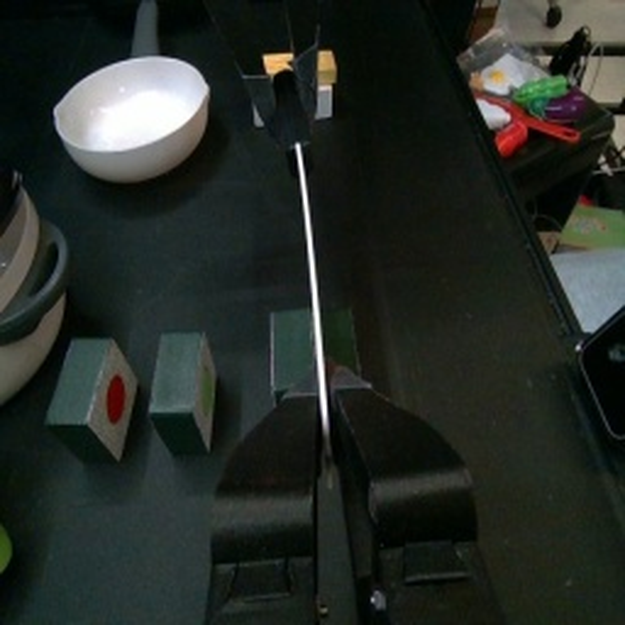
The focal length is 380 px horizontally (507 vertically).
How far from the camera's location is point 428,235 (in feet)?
0.929

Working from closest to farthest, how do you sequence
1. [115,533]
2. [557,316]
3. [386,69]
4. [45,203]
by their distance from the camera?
1. [115,533]
2. [557,316]
3. [45,203]
4. [386,69]

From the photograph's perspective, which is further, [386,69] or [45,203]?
[386,69]

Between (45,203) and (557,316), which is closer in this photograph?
(557,316)

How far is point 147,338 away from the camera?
24.8cm

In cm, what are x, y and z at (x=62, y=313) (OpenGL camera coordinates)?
(-16.2, 0.1, -24.5)

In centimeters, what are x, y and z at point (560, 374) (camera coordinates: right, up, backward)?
(14.9, -2.7, -22.9)

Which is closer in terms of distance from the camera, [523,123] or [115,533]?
[115,533]

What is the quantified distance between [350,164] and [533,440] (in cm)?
20.6

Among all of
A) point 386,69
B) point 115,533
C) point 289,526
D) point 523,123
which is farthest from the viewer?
point 523,123

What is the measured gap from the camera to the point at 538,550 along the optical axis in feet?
0.611

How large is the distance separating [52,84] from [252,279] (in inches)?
12.21

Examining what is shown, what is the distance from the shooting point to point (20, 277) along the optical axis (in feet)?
0.667

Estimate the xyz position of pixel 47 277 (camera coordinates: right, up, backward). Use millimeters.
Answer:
(-151, 16, -215)

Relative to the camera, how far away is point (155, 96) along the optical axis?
358mm

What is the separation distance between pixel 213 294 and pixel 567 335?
9.15 inches

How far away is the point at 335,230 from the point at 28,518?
0.228 meters

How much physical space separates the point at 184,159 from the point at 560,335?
11.99 inches

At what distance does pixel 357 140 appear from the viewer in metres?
0.337

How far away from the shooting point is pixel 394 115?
1.158 feet

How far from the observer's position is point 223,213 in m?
0.299

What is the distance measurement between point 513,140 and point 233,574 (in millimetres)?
647

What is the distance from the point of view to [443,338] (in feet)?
0.795
